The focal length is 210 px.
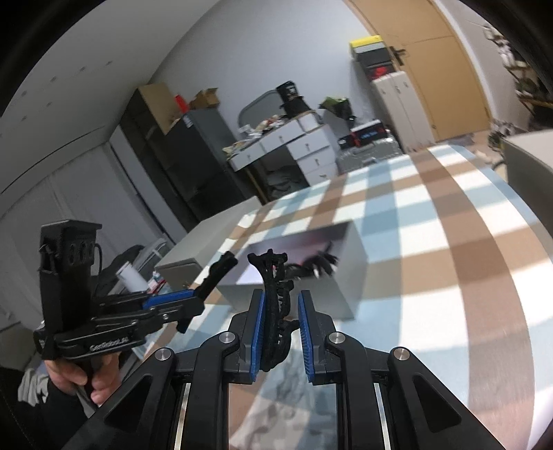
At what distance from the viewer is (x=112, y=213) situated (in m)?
2.54

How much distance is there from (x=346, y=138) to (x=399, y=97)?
0.54 m

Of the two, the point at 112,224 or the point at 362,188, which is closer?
the point at 362,188

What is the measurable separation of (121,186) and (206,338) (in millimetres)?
3549

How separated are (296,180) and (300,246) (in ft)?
6.04

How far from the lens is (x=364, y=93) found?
1.53m

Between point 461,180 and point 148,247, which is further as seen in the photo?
point 148,247

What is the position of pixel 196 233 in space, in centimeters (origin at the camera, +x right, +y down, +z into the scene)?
(-35.1, -2.8, 81.9)

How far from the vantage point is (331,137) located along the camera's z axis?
1704 mm

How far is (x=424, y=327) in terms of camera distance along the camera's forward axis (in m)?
0.15

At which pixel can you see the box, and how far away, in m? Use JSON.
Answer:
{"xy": [346, 277], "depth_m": 0.194}

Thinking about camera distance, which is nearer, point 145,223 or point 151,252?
point 151,252

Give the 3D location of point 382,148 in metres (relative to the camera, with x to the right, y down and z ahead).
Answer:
(0.659, -0.610, 1.208)

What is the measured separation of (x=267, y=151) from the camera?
69.34 inches

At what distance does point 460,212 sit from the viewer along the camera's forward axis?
0.22m

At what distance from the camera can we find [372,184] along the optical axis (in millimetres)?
451

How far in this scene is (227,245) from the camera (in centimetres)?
61.8

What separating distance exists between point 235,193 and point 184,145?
2.637 feet
